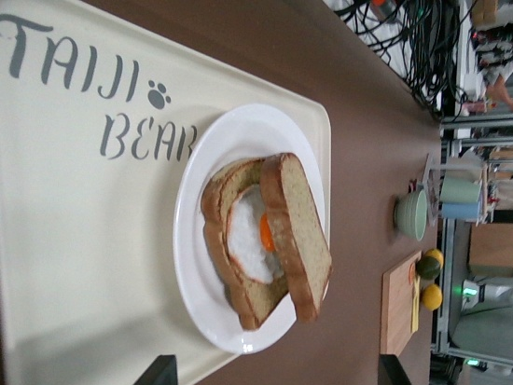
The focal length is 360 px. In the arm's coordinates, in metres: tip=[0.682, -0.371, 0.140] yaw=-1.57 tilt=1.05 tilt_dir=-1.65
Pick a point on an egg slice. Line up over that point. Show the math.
Egg slice: at (259, 265)
Where the gripper would land: (102, 310)
Offset right in the picture ≈ 0.124 m
Offset up in the picture ≈ 0.005 m
Picture right, in the arm's axes = (cos(yaw), sin(yaw)) = (cos(-1.57), sin(-1.57)) = (0.001, -1.000)
Picture up, in the arm's axes = (-sin(yaw), cos(yaw)) = (1.000, 0.001)
Move = offset right · picture right + offset up · picture up = 0.124 · (0.001, -1.000) + 0.005 · (1.000, 0.001) = (0.005, -0.124) m
Target = tip + move = (0.682, -0.371) + (0.005, -0.124) = (0.687, -0.495) m
Length of the move = √(0.005² + (-0.124)²) = 0.124 m
Already lined up (within 0.02 m)? 0.124 ≥ 0.02, so no
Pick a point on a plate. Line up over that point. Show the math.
Plate: at (254, 130)
Where the gripper would land: (102, 310)
Offset right in the picture ≈ 0.162 m
Offset up in the picture ≈ 0.127 m
Picture right, in the arm's axes = (cos(yaw), sin(yaw)) = (cos(-1.57), sin(-1.57)) = (0.001, -1.000)
Picture up, in the arm's axes = (-sin(yaw), cos(yaw)) = (1.000, 0.001)
Move = offset right · picture right + offset up · picture up = 0.162 · (0.001, -1.000) + 0.127 · (1.000, 0.001) = (0.127, -0.162) m
Target = tip + move = (0.682, -0.371) + (0.127, -0.162) = (0.809, -0.533) m
Length of the move = √(0.127² + (-0.162)²) = 0.206 m
Already lined up (within 0.02 m)? 0.206 ≥ 0.02, so no
